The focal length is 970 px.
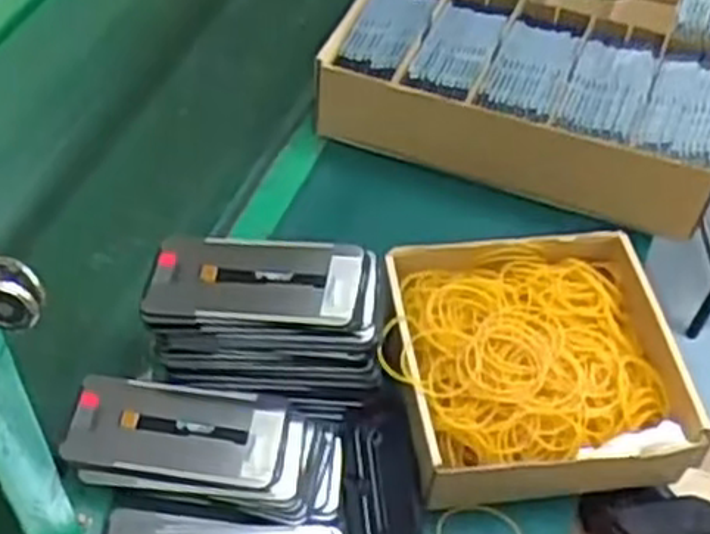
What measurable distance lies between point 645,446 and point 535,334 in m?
0.107

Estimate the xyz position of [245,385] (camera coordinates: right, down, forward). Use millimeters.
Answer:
(-82, 89, 717)

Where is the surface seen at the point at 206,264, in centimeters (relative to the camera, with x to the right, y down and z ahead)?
(-10.9, -0.2, 70.7)

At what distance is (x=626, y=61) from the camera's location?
36.39 inches

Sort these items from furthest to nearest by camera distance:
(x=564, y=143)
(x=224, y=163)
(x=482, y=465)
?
1. (x=224, y=163)
2. (x=564, y=143)
3. (x=482, y=465)

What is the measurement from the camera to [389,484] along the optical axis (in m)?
0.703

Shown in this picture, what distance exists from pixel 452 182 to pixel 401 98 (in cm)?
10.3

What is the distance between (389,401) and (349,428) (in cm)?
4.1

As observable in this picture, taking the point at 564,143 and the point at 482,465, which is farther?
the point at 564,143

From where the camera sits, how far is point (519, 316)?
0.721m

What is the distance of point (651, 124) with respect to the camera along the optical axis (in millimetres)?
872

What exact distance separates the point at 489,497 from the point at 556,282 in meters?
0.169

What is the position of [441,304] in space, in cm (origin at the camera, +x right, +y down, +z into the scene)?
(6.4, 2.8, 73.3)

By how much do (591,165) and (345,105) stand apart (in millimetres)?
224

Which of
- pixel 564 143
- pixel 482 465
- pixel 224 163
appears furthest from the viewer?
pixel 224 163

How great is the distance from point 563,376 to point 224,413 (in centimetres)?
25.1

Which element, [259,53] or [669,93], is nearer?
[669,93]

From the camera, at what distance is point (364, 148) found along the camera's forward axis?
93.7 cm

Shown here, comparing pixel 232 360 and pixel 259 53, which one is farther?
pixel 259 53

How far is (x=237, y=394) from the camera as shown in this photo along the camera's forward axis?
2.371 feet

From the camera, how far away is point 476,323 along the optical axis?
28.55 inches

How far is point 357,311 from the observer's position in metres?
0.675

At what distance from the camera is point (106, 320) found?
812 mm
